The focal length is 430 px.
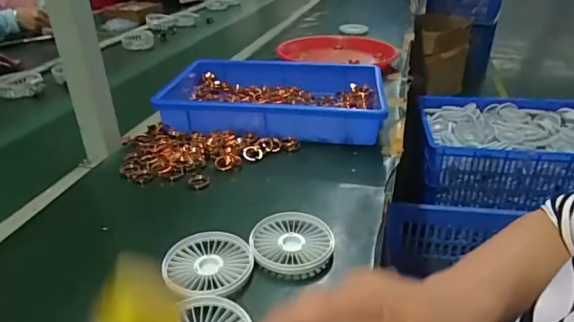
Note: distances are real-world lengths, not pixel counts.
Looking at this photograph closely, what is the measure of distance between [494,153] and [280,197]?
1.070 meters

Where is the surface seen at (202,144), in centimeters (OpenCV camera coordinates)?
(-12.3, -2.3, 62.2)

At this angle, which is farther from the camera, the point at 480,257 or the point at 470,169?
the point at 470,169

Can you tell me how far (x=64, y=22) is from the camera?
503 mm

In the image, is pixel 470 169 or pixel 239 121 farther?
pixel 470 169

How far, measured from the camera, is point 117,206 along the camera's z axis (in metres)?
0.517

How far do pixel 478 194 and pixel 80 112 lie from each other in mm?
1262

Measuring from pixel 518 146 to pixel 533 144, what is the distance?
54mm

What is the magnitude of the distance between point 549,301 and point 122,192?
1.514 ft

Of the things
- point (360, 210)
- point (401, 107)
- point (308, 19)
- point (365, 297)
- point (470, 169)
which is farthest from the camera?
point (308, 19)

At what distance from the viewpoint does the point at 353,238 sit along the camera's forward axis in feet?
1.573

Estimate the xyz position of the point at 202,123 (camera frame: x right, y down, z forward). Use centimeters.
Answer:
(-12.9, -5.8, 65.4)

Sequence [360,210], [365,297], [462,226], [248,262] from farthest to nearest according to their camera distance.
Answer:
[462,226], [360,210], [248,262], [365,297]

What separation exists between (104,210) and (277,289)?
0.236 metres

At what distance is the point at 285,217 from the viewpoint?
1.601ft

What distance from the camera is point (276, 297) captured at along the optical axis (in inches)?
15.90

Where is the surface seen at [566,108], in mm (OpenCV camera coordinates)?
(1047, -197, 1614)

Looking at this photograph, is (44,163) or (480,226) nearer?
(44,163)

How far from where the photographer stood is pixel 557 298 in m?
0.268

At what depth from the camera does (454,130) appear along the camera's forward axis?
1.515 meters

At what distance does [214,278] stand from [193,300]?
0.128 ft

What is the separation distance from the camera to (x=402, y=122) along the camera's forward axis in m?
0.750

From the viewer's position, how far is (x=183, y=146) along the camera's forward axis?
2.072 ft
